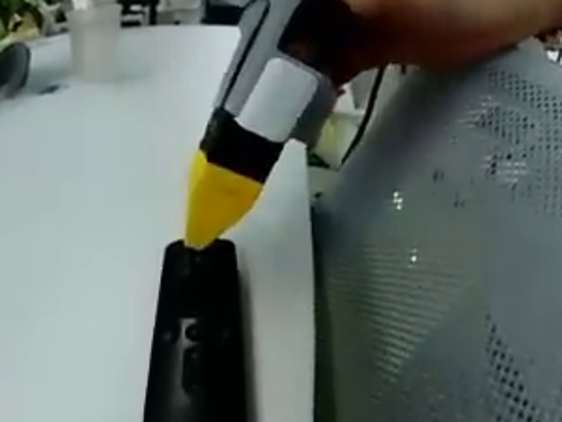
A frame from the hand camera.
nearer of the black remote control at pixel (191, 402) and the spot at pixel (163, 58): black remote control at pixel (191, 402)
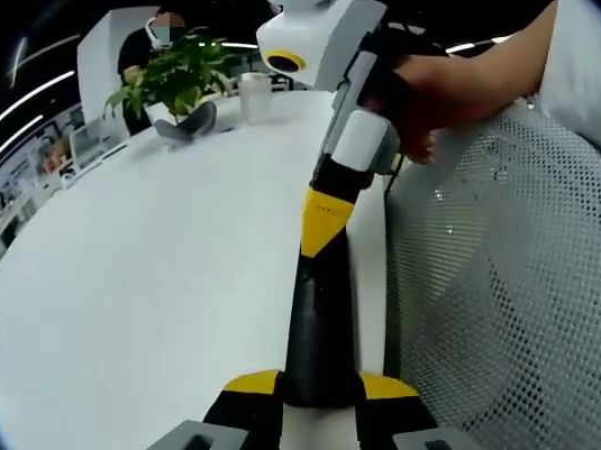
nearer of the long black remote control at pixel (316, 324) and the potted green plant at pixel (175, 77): long black remote control
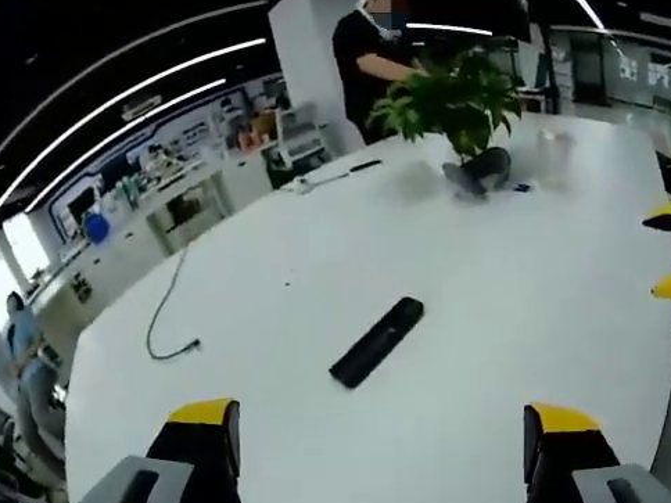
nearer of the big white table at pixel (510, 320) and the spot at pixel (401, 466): spot at pixel (401, 466)
